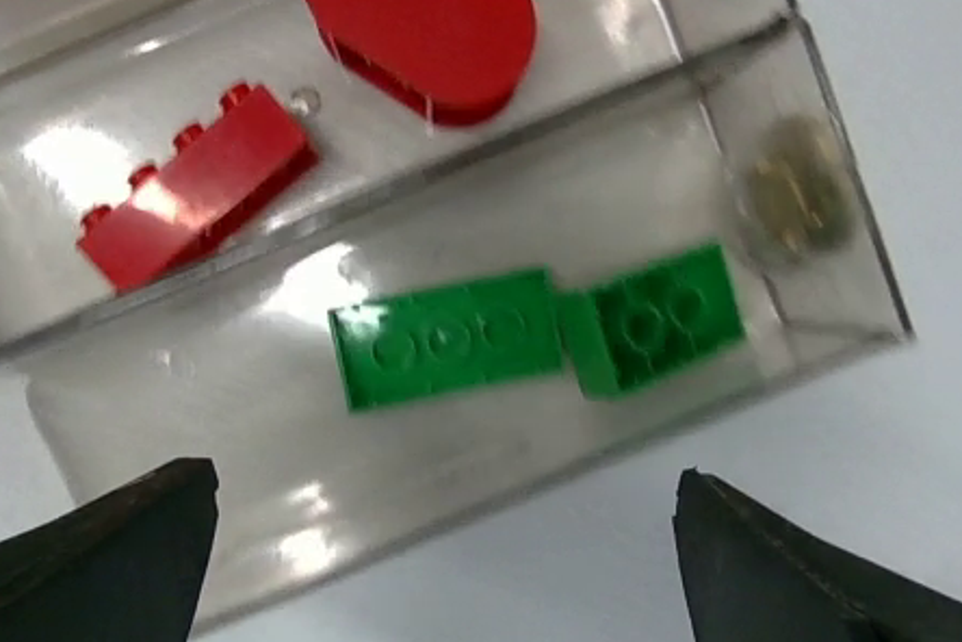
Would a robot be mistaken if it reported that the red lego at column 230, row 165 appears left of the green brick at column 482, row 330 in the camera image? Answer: No.
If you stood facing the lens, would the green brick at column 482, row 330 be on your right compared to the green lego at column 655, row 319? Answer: Yes.
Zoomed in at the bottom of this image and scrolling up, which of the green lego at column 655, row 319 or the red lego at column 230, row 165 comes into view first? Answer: The green lego.
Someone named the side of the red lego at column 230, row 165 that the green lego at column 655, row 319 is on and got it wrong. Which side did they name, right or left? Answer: Left.
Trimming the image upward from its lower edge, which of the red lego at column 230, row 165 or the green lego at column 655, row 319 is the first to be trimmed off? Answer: The green lego.
